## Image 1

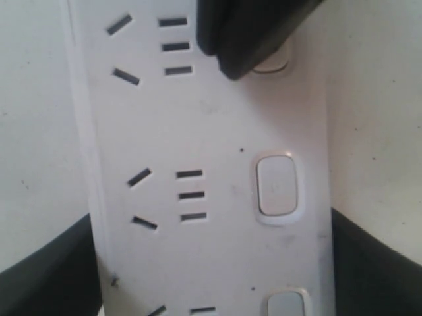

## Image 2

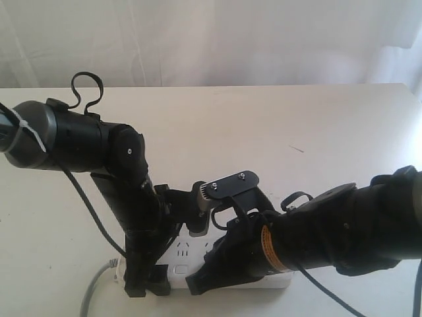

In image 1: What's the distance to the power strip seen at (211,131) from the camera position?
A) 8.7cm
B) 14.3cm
A
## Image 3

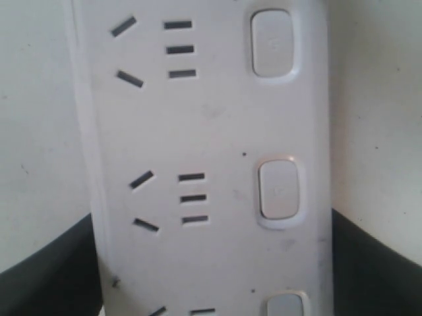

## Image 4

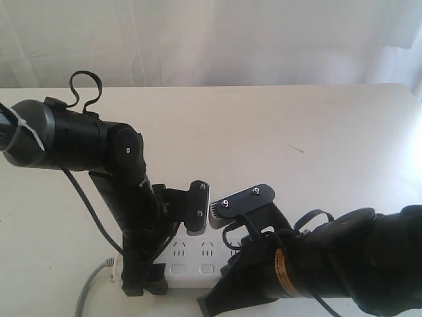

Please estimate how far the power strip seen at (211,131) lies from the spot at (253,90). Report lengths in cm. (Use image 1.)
1.6cm
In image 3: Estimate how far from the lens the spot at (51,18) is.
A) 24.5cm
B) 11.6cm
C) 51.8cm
B
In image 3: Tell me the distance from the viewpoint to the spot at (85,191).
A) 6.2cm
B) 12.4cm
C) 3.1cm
B
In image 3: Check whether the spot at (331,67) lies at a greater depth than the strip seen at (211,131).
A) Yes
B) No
A
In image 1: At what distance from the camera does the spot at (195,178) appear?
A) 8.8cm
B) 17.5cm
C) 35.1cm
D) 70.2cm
A
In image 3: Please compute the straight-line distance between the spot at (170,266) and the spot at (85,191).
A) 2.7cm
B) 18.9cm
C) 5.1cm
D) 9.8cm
C
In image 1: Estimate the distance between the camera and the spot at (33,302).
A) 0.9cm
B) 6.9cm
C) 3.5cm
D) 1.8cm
B
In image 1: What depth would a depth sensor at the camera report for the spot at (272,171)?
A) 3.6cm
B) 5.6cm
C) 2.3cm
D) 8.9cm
D
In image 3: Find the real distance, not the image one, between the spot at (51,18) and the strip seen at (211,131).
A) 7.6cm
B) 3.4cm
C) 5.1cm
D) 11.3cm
A
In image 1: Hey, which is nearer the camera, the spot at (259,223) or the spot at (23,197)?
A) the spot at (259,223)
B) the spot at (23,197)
A
